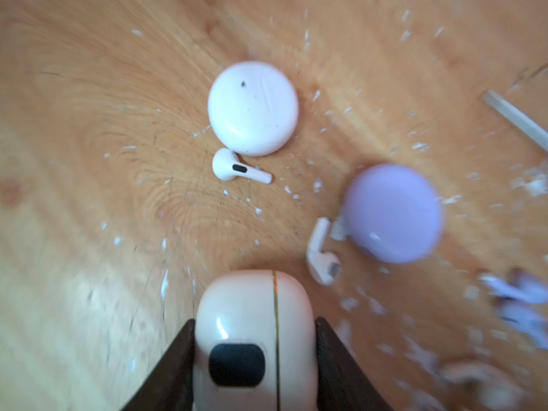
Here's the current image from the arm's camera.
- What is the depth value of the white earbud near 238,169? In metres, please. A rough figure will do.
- 0.12 metres
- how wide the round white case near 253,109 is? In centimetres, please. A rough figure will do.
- 5 centimetres
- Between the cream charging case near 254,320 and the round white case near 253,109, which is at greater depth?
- the round white case
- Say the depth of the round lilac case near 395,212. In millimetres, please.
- 116 millimetres
